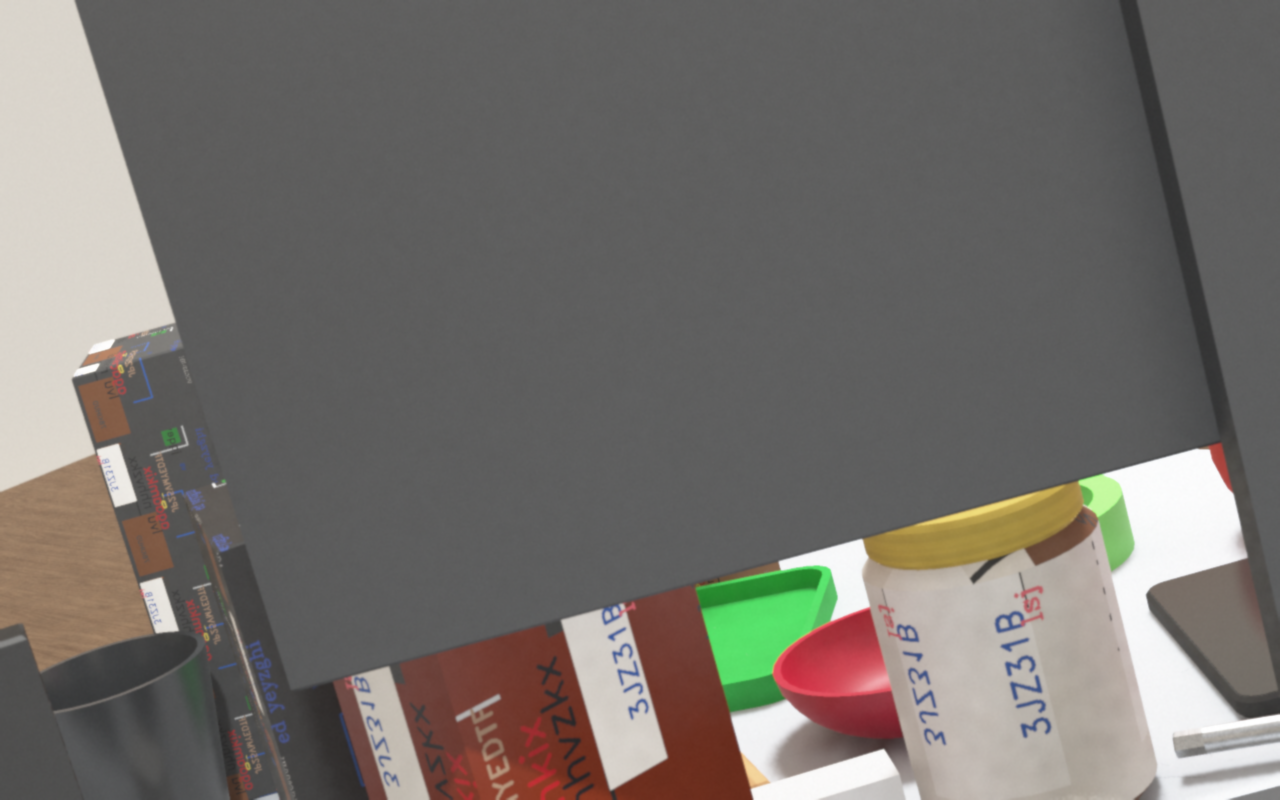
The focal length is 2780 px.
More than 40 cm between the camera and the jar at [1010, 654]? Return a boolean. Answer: True
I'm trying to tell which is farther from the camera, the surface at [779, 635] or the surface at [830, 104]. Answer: The surface at [779, 635]
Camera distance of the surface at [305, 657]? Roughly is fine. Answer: 75 cm
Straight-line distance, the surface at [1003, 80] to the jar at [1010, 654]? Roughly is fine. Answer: 22 cm
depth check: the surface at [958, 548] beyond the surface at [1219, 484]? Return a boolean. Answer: False
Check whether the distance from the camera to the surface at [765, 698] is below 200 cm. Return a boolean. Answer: True
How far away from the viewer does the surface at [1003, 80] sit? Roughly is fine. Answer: 73 cm
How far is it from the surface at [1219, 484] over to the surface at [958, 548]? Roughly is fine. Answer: 37 cm
